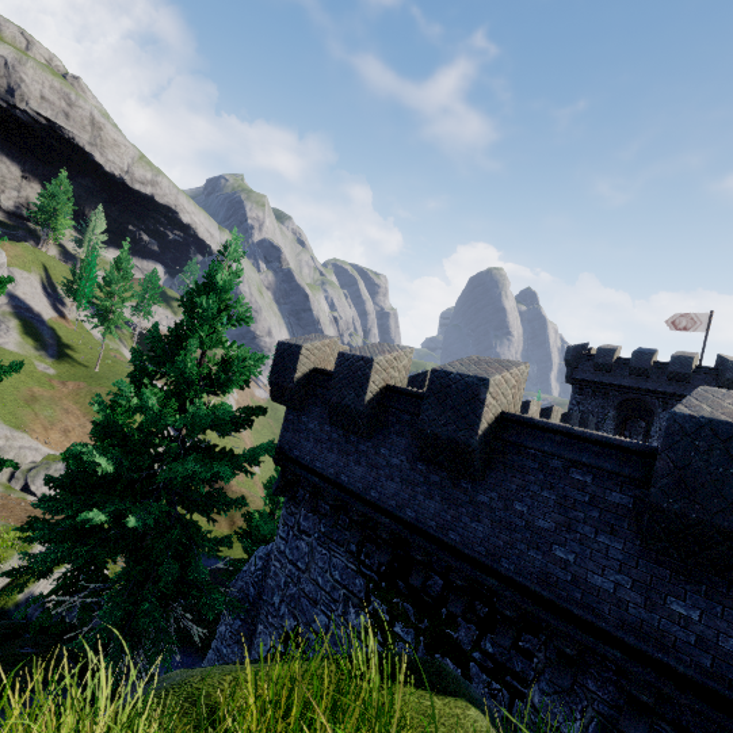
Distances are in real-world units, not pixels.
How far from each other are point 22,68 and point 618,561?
283 ft

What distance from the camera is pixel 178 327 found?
473 inches

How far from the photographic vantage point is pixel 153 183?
79.2 m

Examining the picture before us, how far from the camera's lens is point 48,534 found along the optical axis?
11087 millimetres

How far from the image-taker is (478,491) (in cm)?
768

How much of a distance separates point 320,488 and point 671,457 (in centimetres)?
792

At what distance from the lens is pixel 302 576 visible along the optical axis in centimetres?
1158

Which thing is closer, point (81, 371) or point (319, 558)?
point (319, 558)

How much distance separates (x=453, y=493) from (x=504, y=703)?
3.46 meters

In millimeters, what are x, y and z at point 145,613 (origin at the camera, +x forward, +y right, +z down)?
(9188, -4678, 5236)

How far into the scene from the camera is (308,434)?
11.8m

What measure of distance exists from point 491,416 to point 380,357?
3.11m

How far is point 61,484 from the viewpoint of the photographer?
430 inches

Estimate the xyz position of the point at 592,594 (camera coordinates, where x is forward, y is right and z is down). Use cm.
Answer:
(605, 322, 324)

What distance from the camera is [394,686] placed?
4.00m

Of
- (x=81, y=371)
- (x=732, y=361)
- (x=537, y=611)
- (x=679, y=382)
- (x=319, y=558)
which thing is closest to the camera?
(x=537, y=611)

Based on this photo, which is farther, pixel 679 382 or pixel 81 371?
pixel 81 371

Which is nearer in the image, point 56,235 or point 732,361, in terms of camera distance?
point 732,361

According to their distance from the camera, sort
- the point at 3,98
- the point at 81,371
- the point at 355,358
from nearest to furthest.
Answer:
the point at 355,358 < the point at 81,371 < the point at 3,98

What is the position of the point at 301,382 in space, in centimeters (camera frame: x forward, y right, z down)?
(1201, -179, 46)

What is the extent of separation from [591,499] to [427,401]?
3.18 metres

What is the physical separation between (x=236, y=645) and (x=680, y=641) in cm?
1229

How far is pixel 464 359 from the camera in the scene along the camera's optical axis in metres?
8.78
